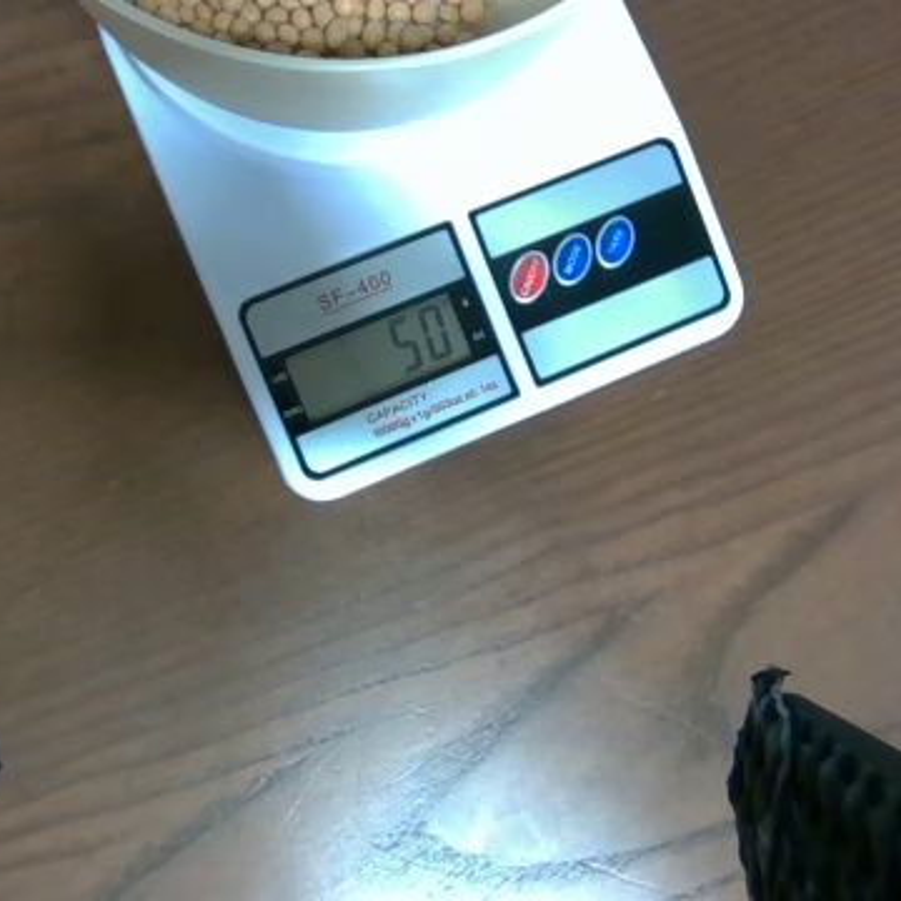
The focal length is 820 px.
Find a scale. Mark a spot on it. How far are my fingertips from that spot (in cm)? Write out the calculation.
Where the fingertips would meet: at (357, 739), depth ≈ 9.5 cm
Scale: at (464, 261), depth ≈ 23.7 cm
Ahead = object depth − fingertip depth = 23.7 − 9.5 = 14.2 cm
Right of the fingertips ≈ 3.0 cm
Down from the fingertips ≈ -8.9 cm
Total distance = √(ahead² + right² + down²) = √(14.2² + 3.0² + (-8.9)²) = 17.0 cm
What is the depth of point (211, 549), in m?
0.244
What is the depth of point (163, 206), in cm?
25.3
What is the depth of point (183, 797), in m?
0.237
